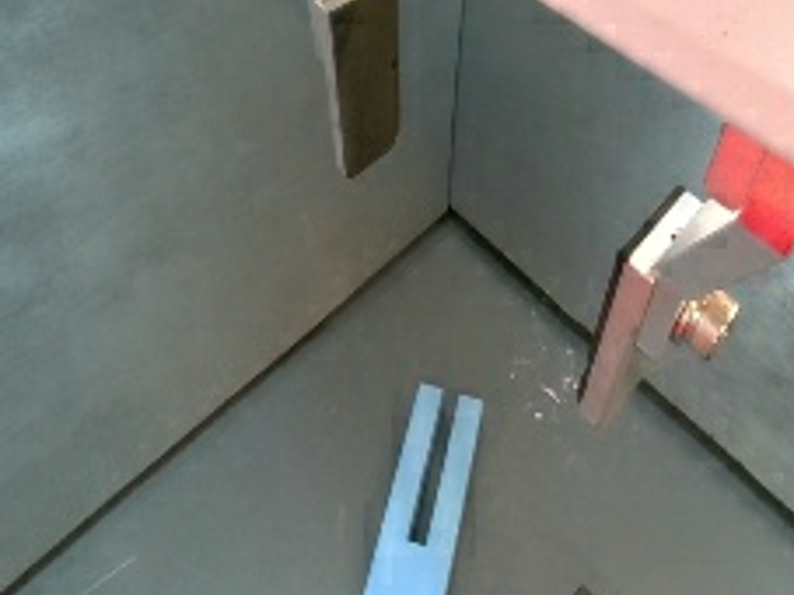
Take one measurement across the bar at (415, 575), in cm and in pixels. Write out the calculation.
True size: about 4.0 cm
Opposite edges: (371, 564), (449, 584)
Size in pixels = sqrt((449 - 371)^2 + (584 - 564)^2) = 81 px
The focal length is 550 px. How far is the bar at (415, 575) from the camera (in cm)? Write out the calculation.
Depth = focal length * true size / size in pixels = 550 * 4.0 / 81 = 27.2 cm
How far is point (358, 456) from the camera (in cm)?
32.5
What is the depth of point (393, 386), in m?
0.347
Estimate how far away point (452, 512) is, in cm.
29.1
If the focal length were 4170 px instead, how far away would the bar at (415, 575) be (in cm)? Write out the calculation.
Depth = focal length * true size / size in pixels = 4170 * 4.0 / 81 = 205.9 cm
